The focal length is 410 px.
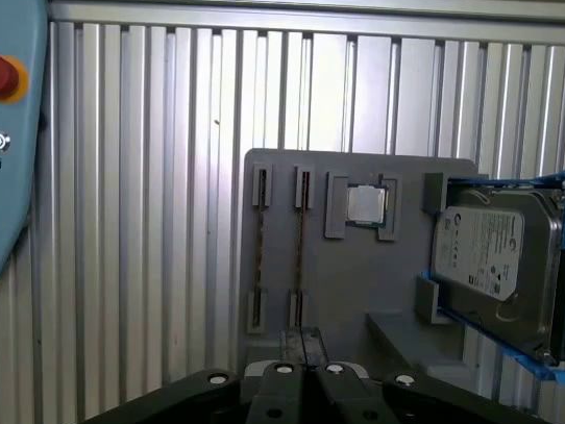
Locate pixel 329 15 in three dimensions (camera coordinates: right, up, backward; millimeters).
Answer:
(41, 172, -366)

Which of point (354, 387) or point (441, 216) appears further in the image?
point (441, 216)

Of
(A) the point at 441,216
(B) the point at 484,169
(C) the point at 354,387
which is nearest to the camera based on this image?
(C) the point at 354,387

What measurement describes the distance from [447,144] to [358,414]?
33.8 centimetres

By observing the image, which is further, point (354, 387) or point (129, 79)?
point (129, 79)

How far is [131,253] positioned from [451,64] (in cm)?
33.4

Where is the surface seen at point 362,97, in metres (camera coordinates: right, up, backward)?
(0.071, 0.102, -0.372)

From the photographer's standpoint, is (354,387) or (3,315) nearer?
(354,387)

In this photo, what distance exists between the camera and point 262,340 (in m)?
0.37

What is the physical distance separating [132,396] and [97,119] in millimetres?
254

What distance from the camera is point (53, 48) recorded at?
0.35m

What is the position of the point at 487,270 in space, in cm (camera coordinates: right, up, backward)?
(14.2, -4.1, -28.8)

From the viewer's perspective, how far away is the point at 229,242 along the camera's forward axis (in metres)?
0.37

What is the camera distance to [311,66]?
14.50 inches

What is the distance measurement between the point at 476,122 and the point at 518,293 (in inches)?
7.38

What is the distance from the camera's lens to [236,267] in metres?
0.38

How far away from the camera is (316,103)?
1.215 ft

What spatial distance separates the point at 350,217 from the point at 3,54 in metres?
0.31

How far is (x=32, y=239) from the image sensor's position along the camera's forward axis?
1.199ft

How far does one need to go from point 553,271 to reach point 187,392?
220 millimetres

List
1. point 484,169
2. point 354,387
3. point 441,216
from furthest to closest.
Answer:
point 484,169, point 441,216, point 354,387

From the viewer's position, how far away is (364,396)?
9.5cm

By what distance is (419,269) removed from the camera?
1.233 ft
